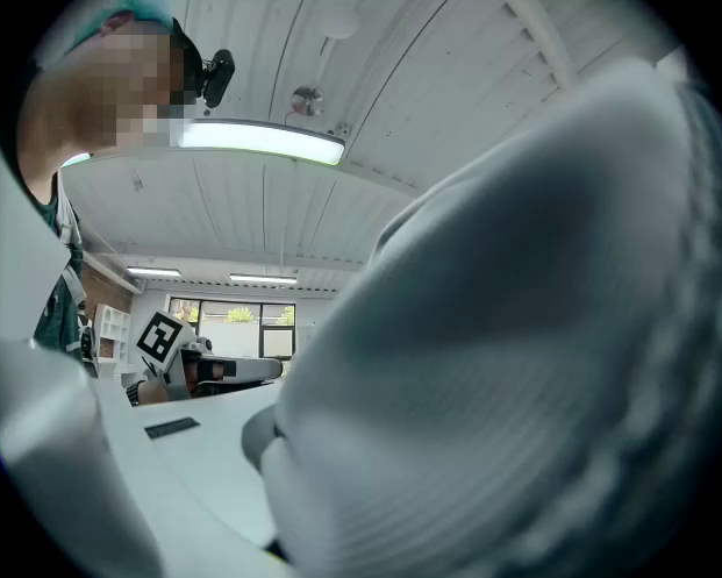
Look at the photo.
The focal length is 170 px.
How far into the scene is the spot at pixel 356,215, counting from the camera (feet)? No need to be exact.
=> 7 feet
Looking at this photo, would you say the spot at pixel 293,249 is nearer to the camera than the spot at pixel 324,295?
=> yep
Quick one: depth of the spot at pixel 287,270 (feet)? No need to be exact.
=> 11 feet
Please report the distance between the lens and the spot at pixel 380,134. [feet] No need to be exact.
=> 4 feet
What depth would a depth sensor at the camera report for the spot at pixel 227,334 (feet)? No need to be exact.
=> 12 feet
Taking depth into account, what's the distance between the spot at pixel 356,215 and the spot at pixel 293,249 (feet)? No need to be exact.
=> 4 feet
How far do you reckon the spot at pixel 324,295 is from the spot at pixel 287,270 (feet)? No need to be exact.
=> 5 feet
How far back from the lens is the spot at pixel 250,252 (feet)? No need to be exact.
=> 8 feet
